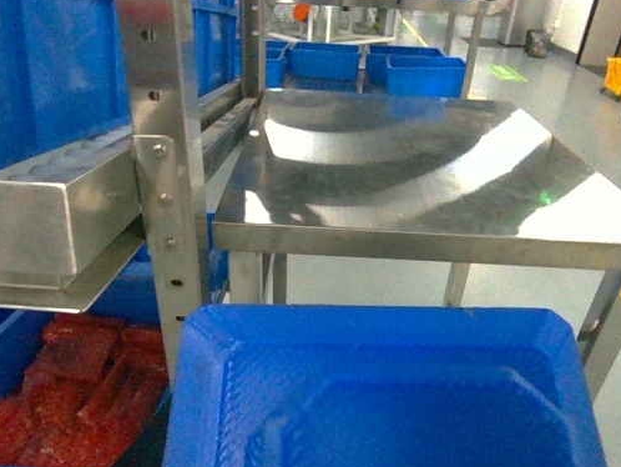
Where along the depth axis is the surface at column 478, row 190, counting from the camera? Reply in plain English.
It's roughly 0.696 metres from the lens.

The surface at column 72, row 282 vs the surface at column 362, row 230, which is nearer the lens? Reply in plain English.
The nearer one is the surface at column 72, row 282.

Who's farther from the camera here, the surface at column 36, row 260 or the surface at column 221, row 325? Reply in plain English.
That would be the surface at column 36, row 260.

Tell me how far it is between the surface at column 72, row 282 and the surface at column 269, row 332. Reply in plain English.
Looks like 0.376 metres.

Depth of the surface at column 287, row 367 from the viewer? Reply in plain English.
0.073 metres or so.

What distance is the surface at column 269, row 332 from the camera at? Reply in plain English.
That's 0.077 metres.

